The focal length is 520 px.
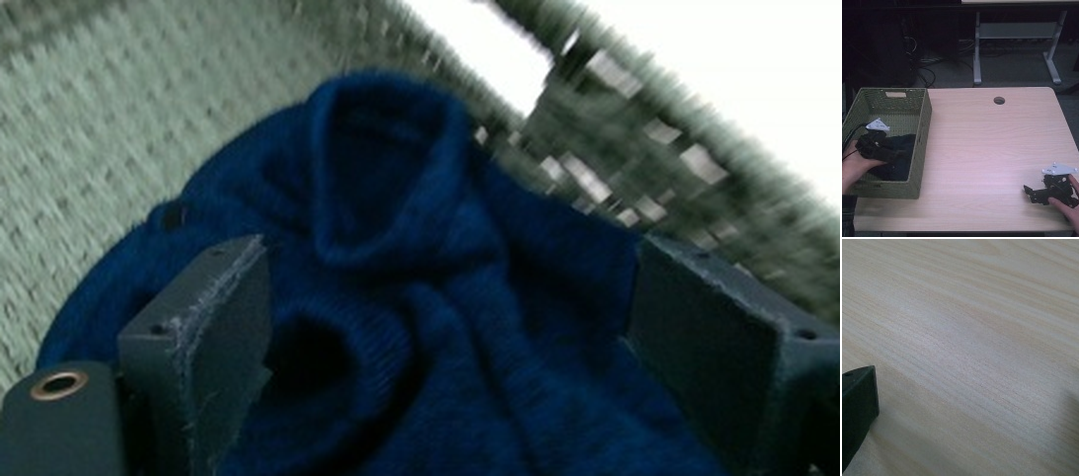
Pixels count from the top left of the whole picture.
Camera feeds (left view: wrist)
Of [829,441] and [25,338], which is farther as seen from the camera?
[25,338]

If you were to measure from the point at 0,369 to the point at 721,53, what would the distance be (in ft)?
1.13

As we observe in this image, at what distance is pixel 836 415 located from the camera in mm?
65

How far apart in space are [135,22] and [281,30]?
7.0 cm

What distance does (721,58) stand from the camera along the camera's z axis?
0.26 m

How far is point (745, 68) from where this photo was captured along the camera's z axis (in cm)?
25.7

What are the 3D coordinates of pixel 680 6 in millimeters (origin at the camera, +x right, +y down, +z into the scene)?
(133, -119, 268)

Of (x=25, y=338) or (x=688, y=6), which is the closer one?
(x=25, y=338)

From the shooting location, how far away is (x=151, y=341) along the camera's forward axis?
6.3 cm

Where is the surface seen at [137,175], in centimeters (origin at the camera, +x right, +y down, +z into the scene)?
(-12.1, -2.7, 21.7)

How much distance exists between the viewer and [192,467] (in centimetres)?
6.7

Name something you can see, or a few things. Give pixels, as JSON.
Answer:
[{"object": "dark blue knitted garment", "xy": [413, 307]}]

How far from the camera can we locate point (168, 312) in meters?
0.07

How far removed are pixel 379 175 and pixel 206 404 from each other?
0.471ft

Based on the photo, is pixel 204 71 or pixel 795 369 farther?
pixel 204 71

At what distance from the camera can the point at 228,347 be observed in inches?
3.15

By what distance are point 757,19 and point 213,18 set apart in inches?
10.73

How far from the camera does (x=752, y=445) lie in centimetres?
7.2
